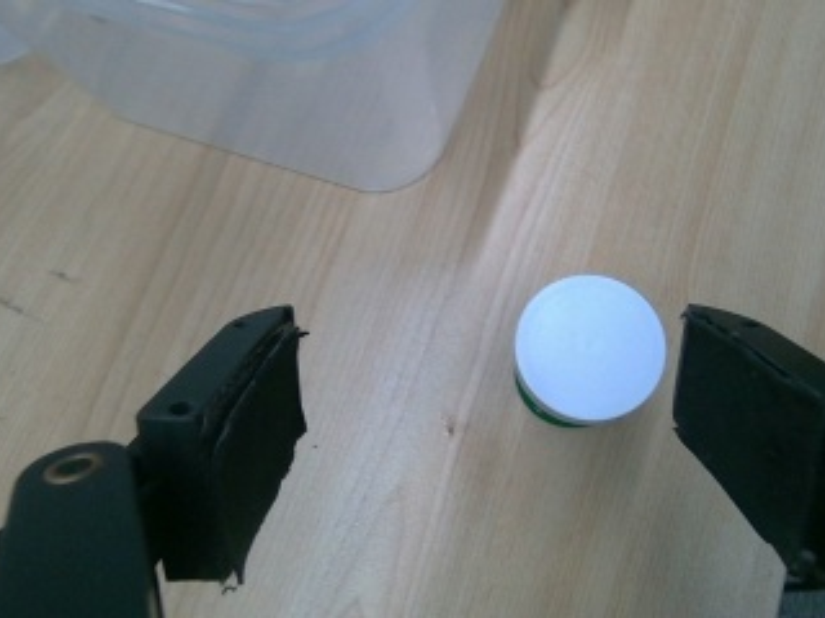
1. Does the small white-lidded jar @ <589, 348> measure less than 70 millimeters from side to side? Yes or no?
Yes.
2. Report the depth value at the small white-lidded jar @ <589, 348>. In mm, please. Number only.
151
